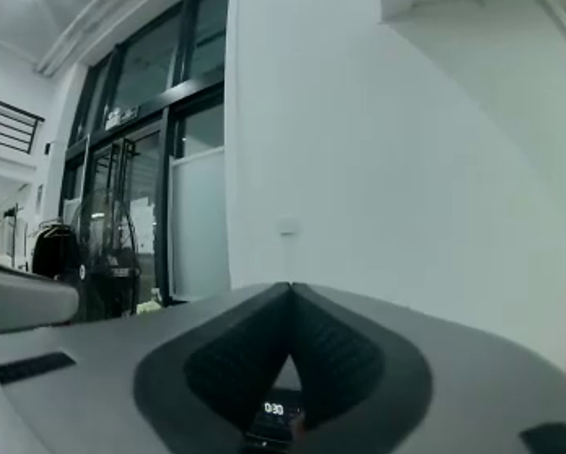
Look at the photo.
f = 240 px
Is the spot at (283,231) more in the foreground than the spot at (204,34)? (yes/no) Yes
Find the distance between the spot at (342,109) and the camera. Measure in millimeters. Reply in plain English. Depth: 1176mm.
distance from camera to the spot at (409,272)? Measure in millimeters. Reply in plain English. Estimated at 1050mm.
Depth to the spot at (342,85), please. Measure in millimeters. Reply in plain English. It's 1171mm away.
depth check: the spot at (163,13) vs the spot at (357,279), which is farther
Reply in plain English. The spot at (163,13), by depth.
